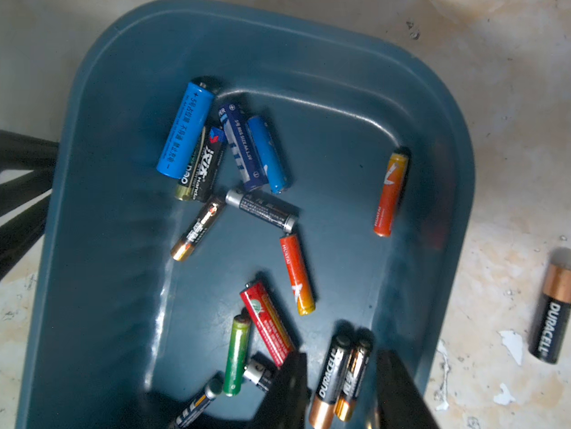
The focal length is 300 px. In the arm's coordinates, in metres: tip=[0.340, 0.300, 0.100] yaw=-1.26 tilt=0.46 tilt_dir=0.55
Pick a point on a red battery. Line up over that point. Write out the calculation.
Red battery: at (254, 296)
Going straight down, the gripper lands at: (351, 288)
Gap right in the picture: about -0.054 m
Gap up in the picture: about -0.002 m
Picture right, in the arm's axes = (cos(yaw), sin(yaw)) = (cos(-1.26), sin(-1.26)) = (0.306, -0.952)
Picture up, in the arm's axes = (-sin(yaw), cos(yaw)) = (0.952, 0.306)
Move = gap right * picture right + gap up * picture up = -0.054 * (0.306, -0.952) + (-0.002) * (0.952, 0.306) = (-0.018, 0.051) m
Target = tip + move = (0.340, 0.300) + (-0.018, 0.051) = (0.322, 0.351) m
Length of the move = sqrt((-0.018)^2 + 0.051^2) = 0.054 m
Lined up before moving (within 0.02 m)? 0.054 >= 0.02, so no
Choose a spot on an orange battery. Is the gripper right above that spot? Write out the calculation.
Orange battery: at (290, 245)
Going straight down, the gripper lands at: (351, 288)
Gap right in the picture: about -0.034 m
Gap up in the picture: about 0.025 m
Picture right, in the arm's axes = (cos(yaw), sin(yaw)) = (cos(-1.26), sin(-1.26)) = (0.306, -0.952)
Picture up, in the arm's axes = (-sin(yaw), cos(yaw)) = (0.952, 0.306)
Move = gap right * picture right + gap up * picture up = -0.034 * (0.306, -0.952) + 0.025 * (0.952, 0.306) = (0.013, 0.040) m
Target = tip + move = (0.340, 0.300) + (0.013, 0.040) = (0.353, 0.340) m
Length of the move = sqrt(0.013^2 + 0.040^2) = 0.042 m
Lined up (within 0.02 m)? 0.042 >= 0.02, so no
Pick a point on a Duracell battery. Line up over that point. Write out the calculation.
Duracell battery: at (561, 279)
Going straight down, the gripper lands at: (351, 288)
Gap right in the picture: about 0.109 m
Gap up in the picture: about 0.012 m
Picture right, in the arm's axes = (cos(yaw), sin(yaw)) = (cos(-1.26), sin(-1.26)) = (0.306, -0.952)
Picture up, in the arm's axes = (-sin(yaw), cos(yaw)) = (0.952, 0.306)
Move = gap right * picture right + gap up * picture up = 0.109 * (0.306, -0.952) + 0.012 * (0.952, 0.306) = (0.045, -0.100) m
Target = tip + move = (0.340, 0.300) + (0.045, -0.100) = (0.385, 0.200) m
Length of the move = sqrt(0.045^2 + (-0.100)^2) = 0.110 m
Lined up before moving (within 0.02 m)? 0.110 >= 0.02, so no
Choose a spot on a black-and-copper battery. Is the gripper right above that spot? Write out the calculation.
Black-and-copper battery: at (320, 418)
Going straight down, the gripper lands at: (351, 288)
Gap right in the picture: about -0.017 m
Gap up in the picture: about -0.068 m
Picture right, in the arm's axes = (cos(yaw), sin(yaw)) = (cos(-1.26), sin(-1.26)) = (0.306, -0.952)
Picture up, in the arm's axes = (-sin(yaw), cos(yaw)) = (0.952, 0.306)
Move = gap right * picture right + gap up * picture up = -0.017 * (0.306, -0.952) + (-0.068) * (0.952, 0.306) = (-0.070, -0.005) m
Target = tip + move = (0.340, 0.300) + (-0.070, -0.005) = (0.270, 0.295) m
Length of the move = sqrt((-0.070)^2 + (-0.005)^2) = 0.070 m
Lined up (within 0.02 m)? 0.070 >= 0.02, so no
